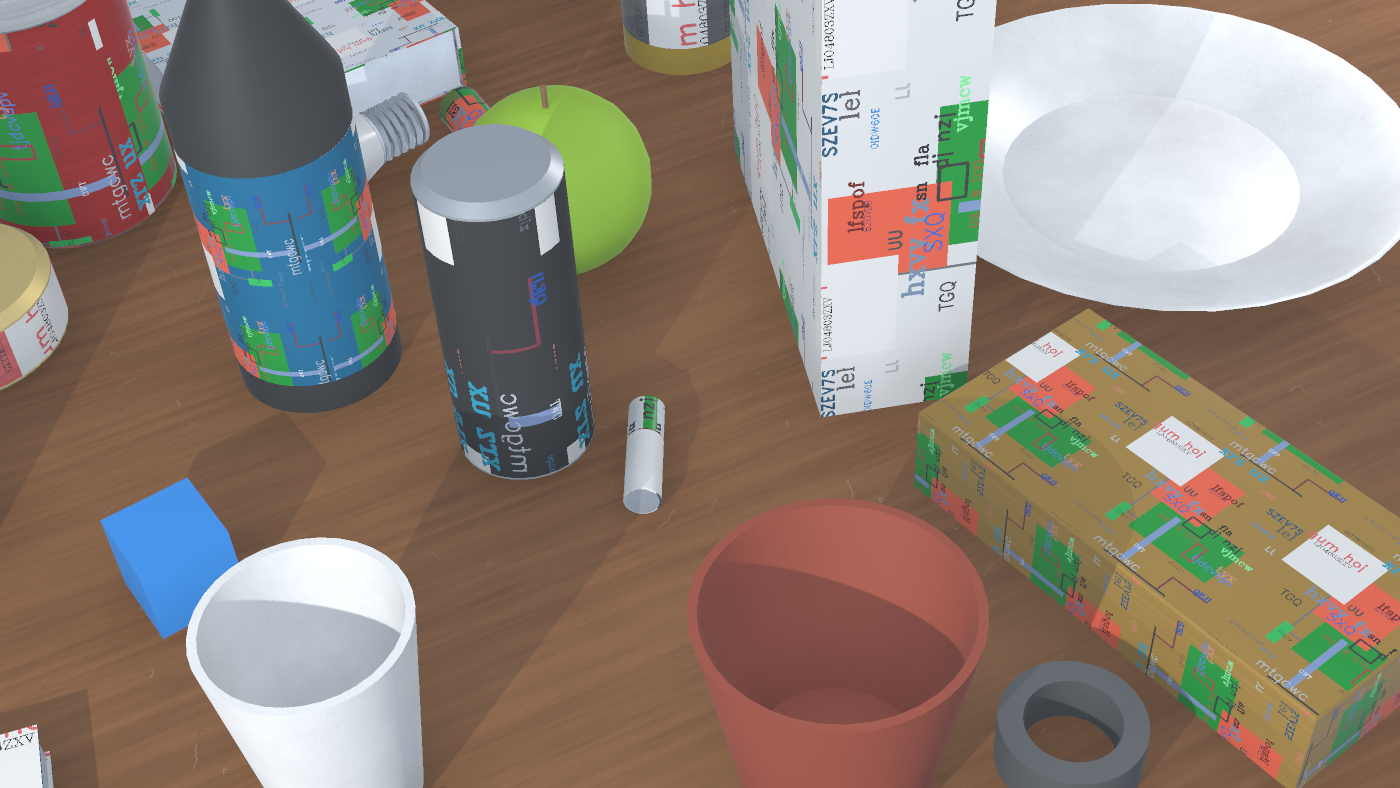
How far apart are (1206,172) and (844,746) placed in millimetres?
402

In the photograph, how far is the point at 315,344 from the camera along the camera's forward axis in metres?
0.710

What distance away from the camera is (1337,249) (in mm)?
755

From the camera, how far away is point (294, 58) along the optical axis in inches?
25.30

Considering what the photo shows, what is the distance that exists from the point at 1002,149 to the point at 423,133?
265mm

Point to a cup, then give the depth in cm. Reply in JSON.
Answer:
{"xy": [837, 644], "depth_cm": 60.8}

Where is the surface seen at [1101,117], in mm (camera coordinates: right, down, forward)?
(187, -129, 849)

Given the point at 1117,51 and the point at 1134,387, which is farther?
the point at 1117,51

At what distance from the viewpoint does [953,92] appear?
2.041ft

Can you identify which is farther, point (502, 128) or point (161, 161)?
point (161, 161)

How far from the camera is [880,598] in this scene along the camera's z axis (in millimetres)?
592

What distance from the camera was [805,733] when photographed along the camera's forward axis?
51.7cm

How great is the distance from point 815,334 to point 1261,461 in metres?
0.171

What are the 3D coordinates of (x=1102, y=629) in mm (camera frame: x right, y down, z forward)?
(139, 81, 631)

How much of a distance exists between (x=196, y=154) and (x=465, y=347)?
0.118 meters

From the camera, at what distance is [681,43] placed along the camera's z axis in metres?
0.884

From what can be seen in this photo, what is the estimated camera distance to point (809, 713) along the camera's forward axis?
0.612m

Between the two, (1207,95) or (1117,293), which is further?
(1207,95)
